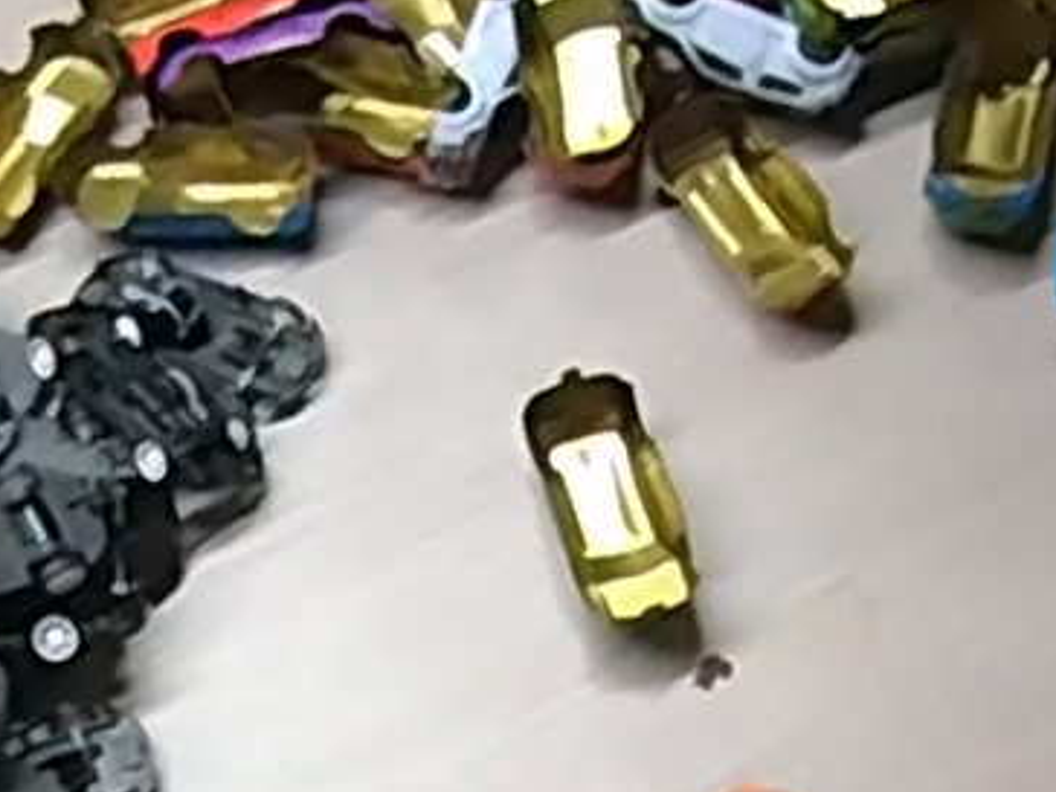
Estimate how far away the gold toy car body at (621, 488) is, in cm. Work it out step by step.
Opposite edges: (567, 372), (657, 632)
True span ~ 6.4 cm
Span in the image = sqrt((657 - 567)**2 + (632 - 372)**2) = 275 px
Focal length ~ 1910 px
Depth = focal length * true span / span in the image = 1910 * 6.4 / 275 = 44.5 cm
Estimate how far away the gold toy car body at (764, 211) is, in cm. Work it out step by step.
Opposite edges: (668, 100), (851, 327)
True span ~ 7.3 cm
Span in the image = sqrt((851 - 668)**2 + (327 - 100)**2) = 292 px
Depth = focal length * true span / span in the image = 1910 * 7.3 / 292 = 47.8 cm
